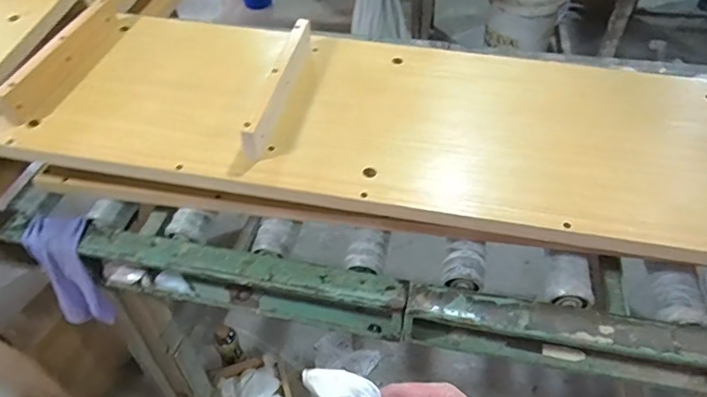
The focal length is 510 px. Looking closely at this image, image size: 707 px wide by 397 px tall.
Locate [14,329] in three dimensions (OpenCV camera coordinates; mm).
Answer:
(-695, 269, 1049)

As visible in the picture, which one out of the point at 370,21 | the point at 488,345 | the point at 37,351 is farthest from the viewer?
the point at 370,21

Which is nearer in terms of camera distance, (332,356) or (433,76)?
(433,76)

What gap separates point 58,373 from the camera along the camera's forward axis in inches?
47.28

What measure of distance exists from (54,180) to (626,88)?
38.81 inches

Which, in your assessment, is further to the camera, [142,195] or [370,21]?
[370,21]

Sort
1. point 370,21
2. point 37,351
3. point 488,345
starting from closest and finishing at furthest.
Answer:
point 488,345 → point 37,351 → point 370,21

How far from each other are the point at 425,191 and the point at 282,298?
0.293 meters

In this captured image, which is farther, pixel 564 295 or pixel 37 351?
pixel 37 351

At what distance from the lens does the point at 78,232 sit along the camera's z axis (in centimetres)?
82.2

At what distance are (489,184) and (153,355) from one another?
84.1 centimetres

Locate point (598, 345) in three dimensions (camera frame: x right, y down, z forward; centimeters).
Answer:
(32.1, 19.2, 67.1)

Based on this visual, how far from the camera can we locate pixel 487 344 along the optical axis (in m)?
0.763

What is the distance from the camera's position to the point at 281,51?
2.818ft

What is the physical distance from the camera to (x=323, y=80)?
2.843ft

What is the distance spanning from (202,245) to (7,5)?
60.6 cm

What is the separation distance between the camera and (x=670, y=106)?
85.0 centimetres

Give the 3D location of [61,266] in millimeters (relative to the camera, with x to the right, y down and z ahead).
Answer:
(-468, 109, 820)

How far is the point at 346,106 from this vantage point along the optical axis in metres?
0.830

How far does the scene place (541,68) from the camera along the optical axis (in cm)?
91.1

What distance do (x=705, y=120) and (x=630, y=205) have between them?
25.6 centimetres

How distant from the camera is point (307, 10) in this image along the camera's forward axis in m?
2.332

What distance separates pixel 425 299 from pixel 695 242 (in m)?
0.354
